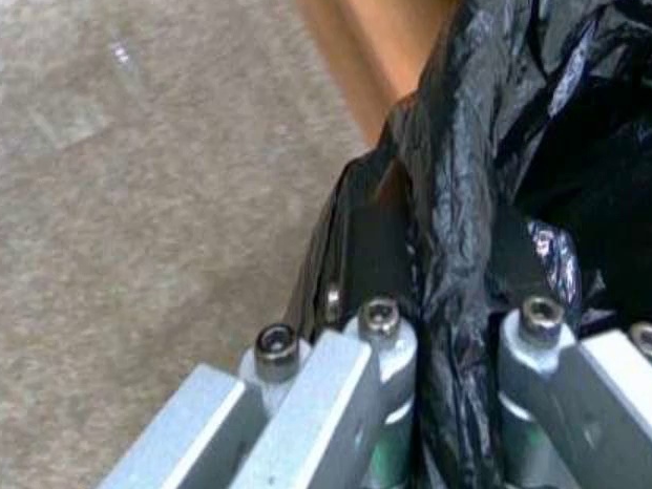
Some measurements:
Point x=80, y=274 — depth (centimetres)?
34.5
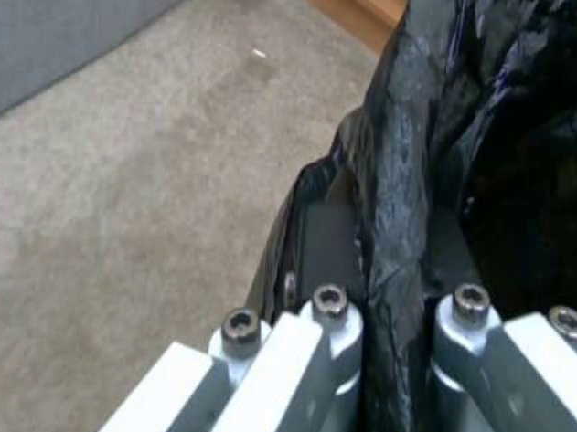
Point x=393, y=382 — depth (centimetres)?
9.2
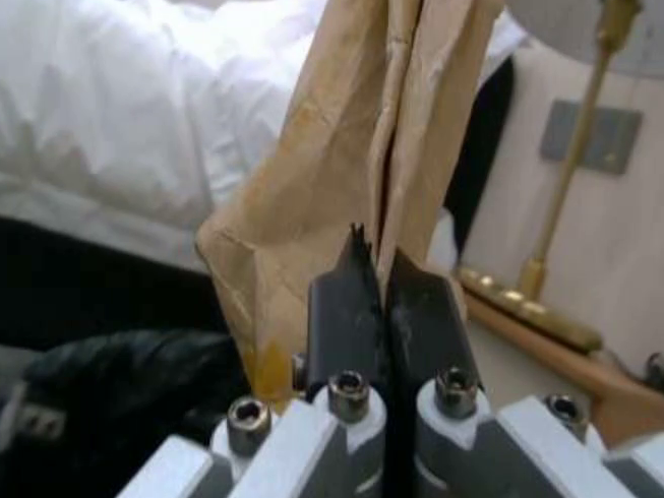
Point x=608, y=373 — depth (centimetres)?
63.4
